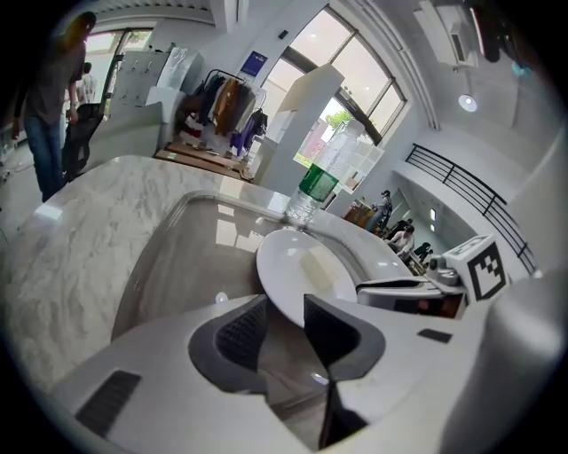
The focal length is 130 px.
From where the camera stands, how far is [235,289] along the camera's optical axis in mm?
116

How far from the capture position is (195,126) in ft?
4.899

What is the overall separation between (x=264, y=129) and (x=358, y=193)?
225.2 centimetres

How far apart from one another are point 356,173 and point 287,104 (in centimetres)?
196.2

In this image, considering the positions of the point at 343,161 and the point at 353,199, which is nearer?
the point at 343,161

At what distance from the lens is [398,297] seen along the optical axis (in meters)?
0.117

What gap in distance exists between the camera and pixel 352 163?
2.666 meters

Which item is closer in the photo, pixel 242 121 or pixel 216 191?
pixel 216 191

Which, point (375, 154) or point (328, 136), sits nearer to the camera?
point (375, 154)

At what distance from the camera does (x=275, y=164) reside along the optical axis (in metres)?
1.441

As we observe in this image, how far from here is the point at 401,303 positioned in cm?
11.4

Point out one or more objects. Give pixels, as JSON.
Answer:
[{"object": "tall windows", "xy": [354, 80]}]

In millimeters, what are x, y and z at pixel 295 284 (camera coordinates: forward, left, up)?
(155, -12, -70)

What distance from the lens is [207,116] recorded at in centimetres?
142.5

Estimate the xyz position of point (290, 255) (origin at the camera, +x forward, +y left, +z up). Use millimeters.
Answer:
(188, -7, -42)

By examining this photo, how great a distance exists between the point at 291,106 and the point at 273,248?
182.2cm

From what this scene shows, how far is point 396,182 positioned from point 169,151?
6.370 metres

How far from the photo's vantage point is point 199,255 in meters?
0.120
